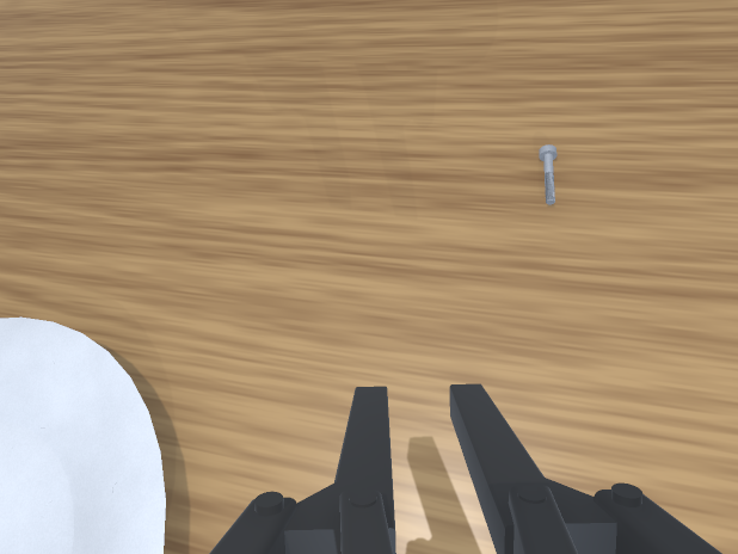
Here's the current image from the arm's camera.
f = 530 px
From the lens, the bolt at (547, 159) is about 236 millimetres away.
From the viewpoint of this photo, the spot at pixel (178, 38) is 344 millimetres away.
The photo places the spot at pixel (106, 20) at a depth of 371 millimetres.
Measured from the camera, the farther of the spot at pixel (582, 278) and the spot at pixel (493, 529) is the spot at pixel (582, 278).
When the spot at pixel (695, 428) and the spot at pixel (456, 8) are compared by distance to the camera, the closer is the spot at pixel (695, 428).
From the look of it, the spot at pixel (486, 97) is 267 millimetres from the camera.
